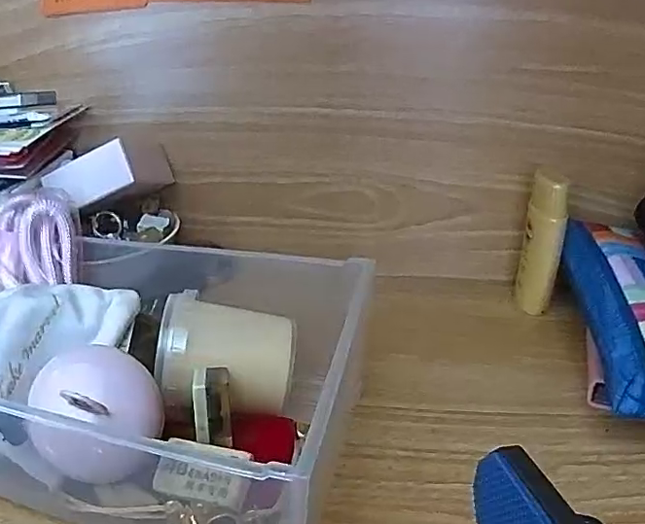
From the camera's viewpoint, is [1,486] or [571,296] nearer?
[1,486]

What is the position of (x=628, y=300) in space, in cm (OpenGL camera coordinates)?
(18.0, -2.1, -31.9)

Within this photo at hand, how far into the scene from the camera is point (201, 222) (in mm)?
471

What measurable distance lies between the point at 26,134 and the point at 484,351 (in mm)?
338

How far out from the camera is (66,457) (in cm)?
21.4

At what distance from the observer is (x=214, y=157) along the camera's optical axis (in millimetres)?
449

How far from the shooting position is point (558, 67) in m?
0.39

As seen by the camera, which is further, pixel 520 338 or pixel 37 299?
pixel 520 338

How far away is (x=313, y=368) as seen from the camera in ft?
1.17

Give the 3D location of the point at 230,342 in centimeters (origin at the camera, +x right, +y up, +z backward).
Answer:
(-4.4, -3.9, -28.7)

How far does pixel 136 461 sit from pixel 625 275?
29.7 cm

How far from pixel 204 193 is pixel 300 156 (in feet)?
0.27

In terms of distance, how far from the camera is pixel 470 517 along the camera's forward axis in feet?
0.86

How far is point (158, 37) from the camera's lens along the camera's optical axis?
1.352 ft

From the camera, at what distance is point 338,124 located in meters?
0.43

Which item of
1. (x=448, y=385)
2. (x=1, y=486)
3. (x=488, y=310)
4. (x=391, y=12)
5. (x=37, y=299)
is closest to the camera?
(x=1, y=486)

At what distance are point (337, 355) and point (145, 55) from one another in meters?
0.29
